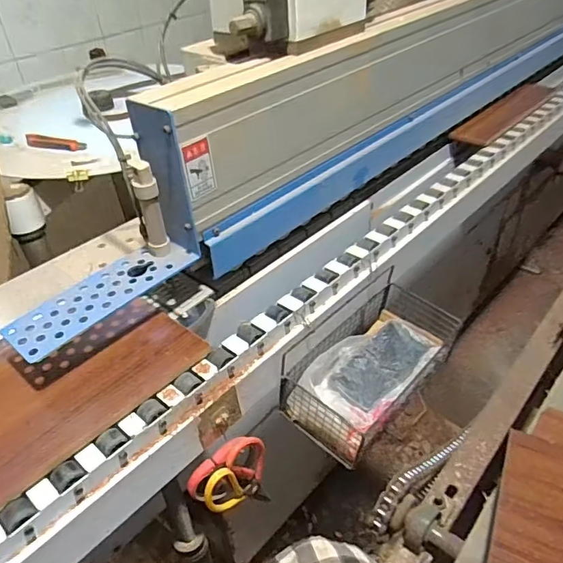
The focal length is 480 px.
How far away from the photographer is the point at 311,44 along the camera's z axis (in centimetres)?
64.9

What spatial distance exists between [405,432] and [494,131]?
3.037 ft

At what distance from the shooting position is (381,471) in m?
1.456

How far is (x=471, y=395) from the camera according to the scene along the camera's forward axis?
161.2cm

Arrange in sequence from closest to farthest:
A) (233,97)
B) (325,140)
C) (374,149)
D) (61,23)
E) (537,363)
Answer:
1. (233,97)
2. (325,140)
3. (374,149)
4. (537,363)
5. (61,23)

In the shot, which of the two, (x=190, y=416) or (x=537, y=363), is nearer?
(x=190, y=416)

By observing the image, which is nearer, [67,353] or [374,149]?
[67,353]

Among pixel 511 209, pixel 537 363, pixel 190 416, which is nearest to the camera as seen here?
pixel 190 416

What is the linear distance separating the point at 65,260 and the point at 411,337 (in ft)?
1.759

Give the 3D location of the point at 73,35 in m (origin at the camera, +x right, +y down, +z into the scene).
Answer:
(-0.900, -1.057, 2.133)

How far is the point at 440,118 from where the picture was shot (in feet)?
3.246

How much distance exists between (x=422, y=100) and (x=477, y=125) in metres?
0.221

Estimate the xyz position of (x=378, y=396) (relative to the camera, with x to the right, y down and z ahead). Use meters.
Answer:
(0.139, 0.167, 0.679)

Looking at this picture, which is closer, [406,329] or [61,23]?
[406,329]

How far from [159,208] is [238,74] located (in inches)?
7.51

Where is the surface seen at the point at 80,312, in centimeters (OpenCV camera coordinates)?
(-22.5, 3.5, 53.1)

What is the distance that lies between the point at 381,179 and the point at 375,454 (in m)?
0.942

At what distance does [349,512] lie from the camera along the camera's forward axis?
1.368 m

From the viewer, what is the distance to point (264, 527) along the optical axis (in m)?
1.120

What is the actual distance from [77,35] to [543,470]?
2378 millimetres

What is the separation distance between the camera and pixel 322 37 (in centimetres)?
66.2

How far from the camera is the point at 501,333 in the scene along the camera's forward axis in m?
1.920

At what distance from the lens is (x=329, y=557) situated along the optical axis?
51.4 centimetres
